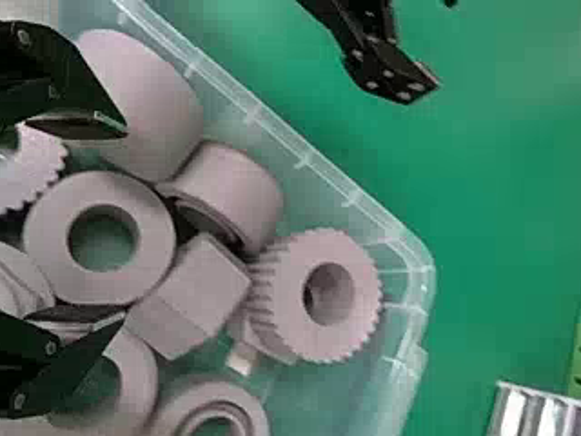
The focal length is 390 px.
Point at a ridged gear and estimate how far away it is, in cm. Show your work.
Pixel: (329, 322)
Endpoints: (251, 296), (380, 296)
Size in the image = 380 - 251 = 129 px
Real size ≈ 10.9 cm
Depth = focal length × real size / size in the image = 390 × 10.9 / 129 = 33.0 cm
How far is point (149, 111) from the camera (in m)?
0.234
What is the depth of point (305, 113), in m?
0.466
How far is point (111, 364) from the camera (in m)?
0.318
